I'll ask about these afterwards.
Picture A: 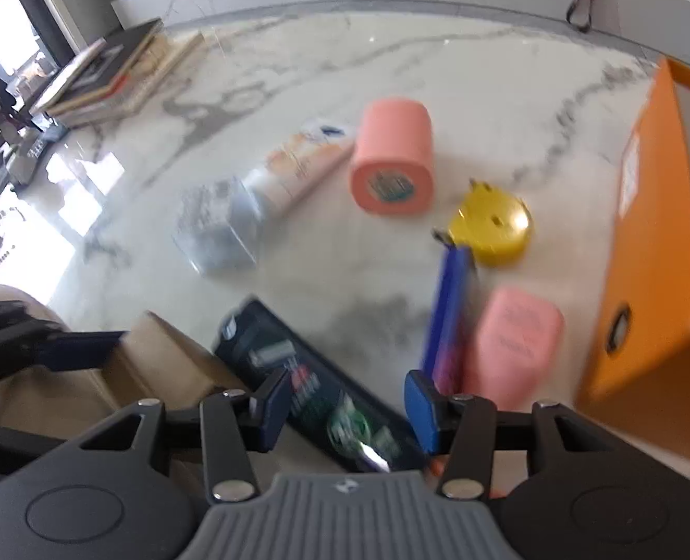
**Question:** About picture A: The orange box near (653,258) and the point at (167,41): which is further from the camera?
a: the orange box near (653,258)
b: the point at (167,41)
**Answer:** b: the point at (167,41)

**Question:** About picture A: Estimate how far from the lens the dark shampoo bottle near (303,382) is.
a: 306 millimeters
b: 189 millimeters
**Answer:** b: 189 millimeters

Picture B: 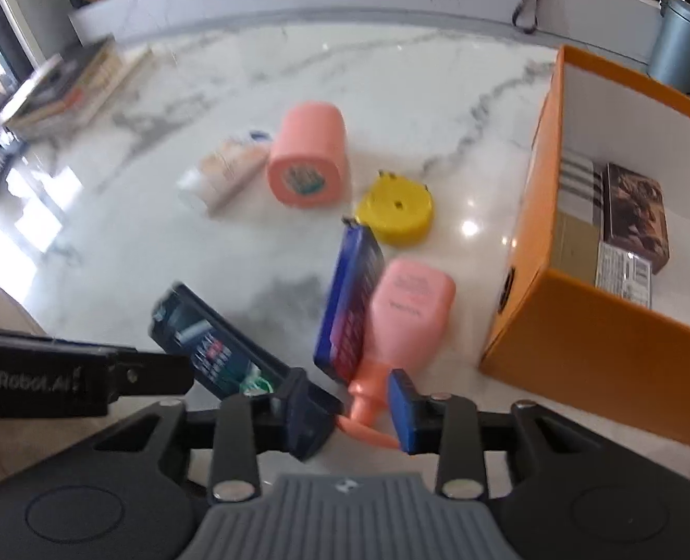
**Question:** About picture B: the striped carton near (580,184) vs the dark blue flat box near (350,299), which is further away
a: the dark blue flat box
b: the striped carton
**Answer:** b: the striped carton

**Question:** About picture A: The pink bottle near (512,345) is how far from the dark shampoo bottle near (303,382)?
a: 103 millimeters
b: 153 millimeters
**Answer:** a: 103 millimeters

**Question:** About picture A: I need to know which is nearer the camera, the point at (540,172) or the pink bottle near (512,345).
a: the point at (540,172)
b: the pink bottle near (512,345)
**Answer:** b: the pink bottle near (512,345)

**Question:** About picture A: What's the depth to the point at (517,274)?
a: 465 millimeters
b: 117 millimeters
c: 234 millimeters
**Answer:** c: 234 millimeters

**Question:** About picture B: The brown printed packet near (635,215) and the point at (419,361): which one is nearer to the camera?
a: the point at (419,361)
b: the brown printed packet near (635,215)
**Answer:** a: the point at (419,361)

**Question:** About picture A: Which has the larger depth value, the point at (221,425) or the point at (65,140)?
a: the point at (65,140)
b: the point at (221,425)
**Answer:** a: the point at (65,140)

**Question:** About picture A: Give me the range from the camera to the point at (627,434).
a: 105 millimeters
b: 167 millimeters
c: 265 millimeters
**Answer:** b: 167 millimeters

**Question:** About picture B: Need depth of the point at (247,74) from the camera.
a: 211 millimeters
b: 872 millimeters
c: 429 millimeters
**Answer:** c: 429 millimeters

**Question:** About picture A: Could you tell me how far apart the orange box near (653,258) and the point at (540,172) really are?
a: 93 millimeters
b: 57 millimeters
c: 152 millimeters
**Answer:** c: 152 millimeters

